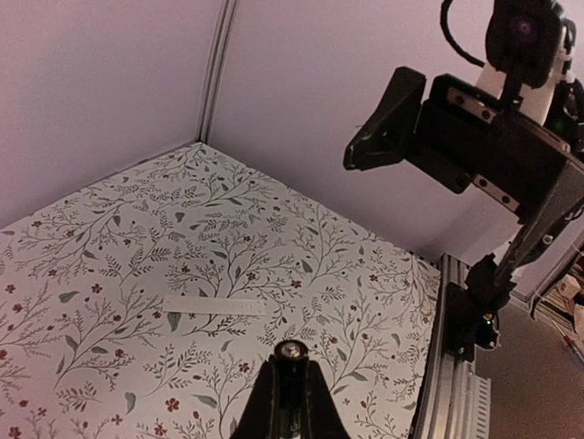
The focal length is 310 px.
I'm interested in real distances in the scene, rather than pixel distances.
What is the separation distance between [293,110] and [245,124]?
0.149 meters

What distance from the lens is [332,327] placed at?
18.12 inches

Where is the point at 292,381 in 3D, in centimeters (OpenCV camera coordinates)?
(0.0, 4.7, 8.3)

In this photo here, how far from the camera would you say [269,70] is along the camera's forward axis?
709 mm

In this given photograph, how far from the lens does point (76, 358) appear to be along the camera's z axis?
29.5cm

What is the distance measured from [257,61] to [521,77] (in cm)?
69.8

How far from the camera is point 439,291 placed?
1.968 feet

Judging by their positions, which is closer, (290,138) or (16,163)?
(16,163)

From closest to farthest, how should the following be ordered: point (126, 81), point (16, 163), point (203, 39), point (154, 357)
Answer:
point (154, 357) → point (16, 163) → point (126, 81) → point (203, 39)

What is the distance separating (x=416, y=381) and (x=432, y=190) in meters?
0.430

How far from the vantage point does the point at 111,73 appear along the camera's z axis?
0.487 metres

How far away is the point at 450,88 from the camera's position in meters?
0.173

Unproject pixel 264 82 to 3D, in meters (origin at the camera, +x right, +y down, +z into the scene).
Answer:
(-0.068, -0.340, 0.728)

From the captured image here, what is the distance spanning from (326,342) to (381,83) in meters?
0.526

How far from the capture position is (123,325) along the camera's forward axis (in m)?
0.357

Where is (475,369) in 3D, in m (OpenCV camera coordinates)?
(0.326, 0.266, 0.448)

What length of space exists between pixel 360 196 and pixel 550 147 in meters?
0.630

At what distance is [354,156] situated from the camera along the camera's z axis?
160 millimetres

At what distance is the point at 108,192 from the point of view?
547mm

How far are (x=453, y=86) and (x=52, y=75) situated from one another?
56.0 cm

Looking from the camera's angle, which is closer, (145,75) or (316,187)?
(145,75)

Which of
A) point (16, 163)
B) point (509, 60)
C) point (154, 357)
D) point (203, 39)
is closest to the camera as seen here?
point (509, 60)

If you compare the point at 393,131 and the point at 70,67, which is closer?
the point at 393,131
